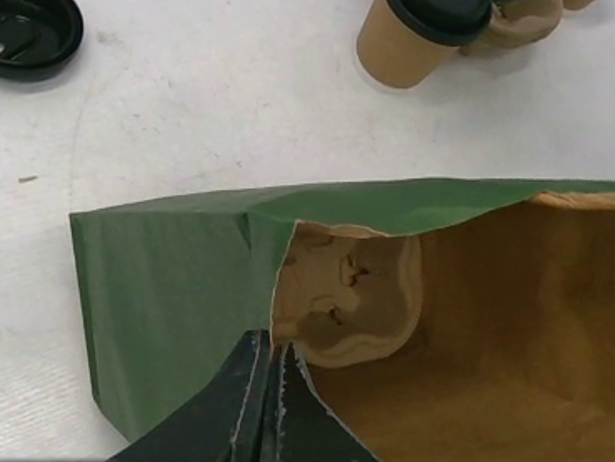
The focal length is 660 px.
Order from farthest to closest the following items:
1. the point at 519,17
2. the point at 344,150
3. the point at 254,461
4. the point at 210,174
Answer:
the point at 519,17
the point at 344,150
the point at 210,174
the point at 254,461

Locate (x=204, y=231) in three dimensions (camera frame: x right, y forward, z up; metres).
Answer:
(-0.029, 0.185, 0.000)

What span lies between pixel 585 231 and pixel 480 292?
82mm

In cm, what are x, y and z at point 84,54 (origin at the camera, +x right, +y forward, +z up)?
(-16.2, 47.9, 12.8)

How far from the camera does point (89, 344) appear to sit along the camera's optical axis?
0.386 meters

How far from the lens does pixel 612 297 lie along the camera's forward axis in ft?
0.993

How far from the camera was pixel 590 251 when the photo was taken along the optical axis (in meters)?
0.313

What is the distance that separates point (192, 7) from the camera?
530 mm

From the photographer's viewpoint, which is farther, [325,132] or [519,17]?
[519,17]

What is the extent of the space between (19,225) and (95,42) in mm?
155

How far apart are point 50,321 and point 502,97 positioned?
1.426 feet

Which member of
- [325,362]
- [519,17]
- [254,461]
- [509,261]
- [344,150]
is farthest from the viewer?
[519,17]

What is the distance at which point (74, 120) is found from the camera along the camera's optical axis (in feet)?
1.498

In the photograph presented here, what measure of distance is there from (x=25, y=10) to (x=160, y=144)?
13.4cm

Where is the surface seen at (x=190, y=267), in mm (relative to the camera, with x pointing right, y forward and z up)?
(-36, 199, -11)

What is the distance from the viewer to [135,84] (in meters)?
0.485

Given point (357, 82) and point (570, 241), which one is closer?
point (570, 241)

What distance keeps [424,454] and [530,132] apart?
0.393 metres

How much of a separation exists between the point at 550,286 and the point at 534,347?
1.40 inches

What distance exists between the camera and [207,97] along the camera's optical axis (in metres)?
0.501

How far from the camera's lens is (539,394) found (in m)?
0.336

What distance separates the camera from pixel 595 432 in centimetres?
29.1

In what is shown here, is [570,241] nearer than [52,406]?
Yes
